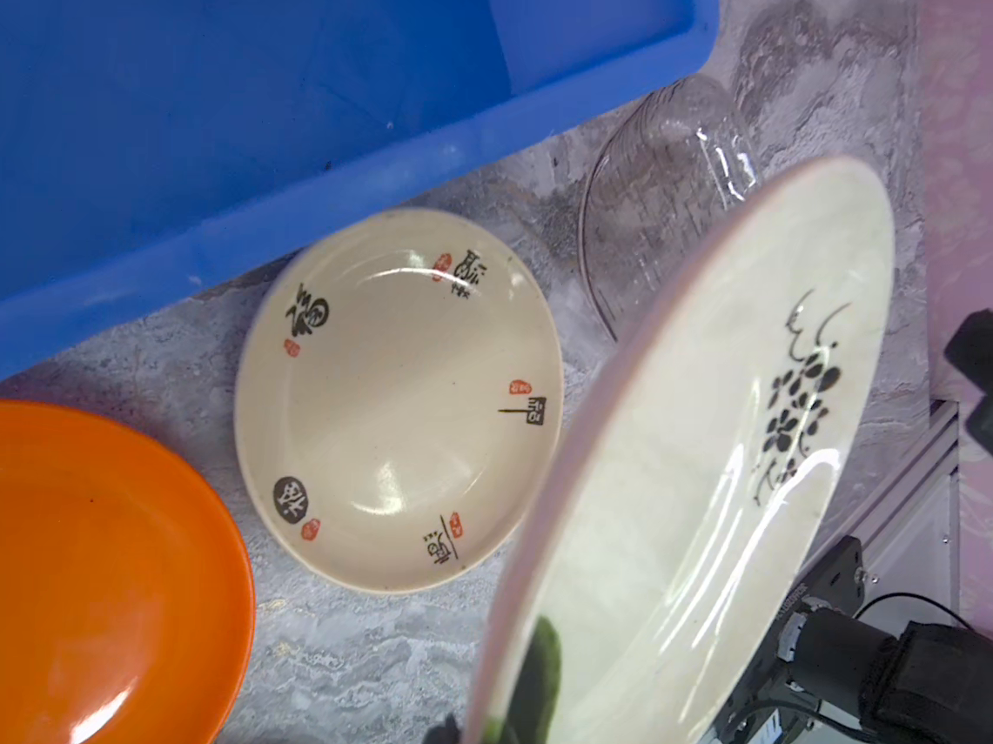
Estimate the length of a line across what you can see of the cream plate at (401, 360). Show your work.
Physical size ≈ 14.9 cm
Opposite edges: (348, 586), (449, 215)
Size in the image = √((449 − 348)² + (586 − 215)²) = 385 px
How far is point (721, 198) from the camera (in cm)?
35.6
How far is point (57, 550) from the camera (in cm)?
19.3
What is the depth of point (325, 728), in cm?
26.4
